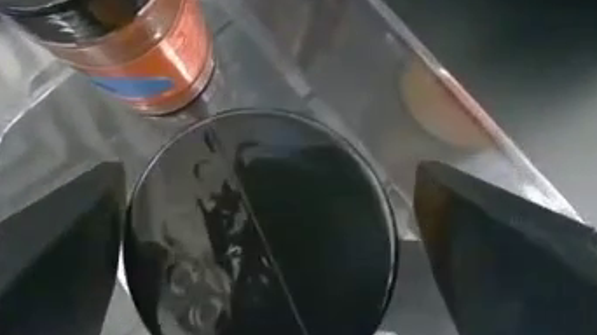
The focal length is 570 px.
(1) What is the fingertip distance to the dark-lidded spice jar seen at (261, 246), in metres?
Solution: 0.019m
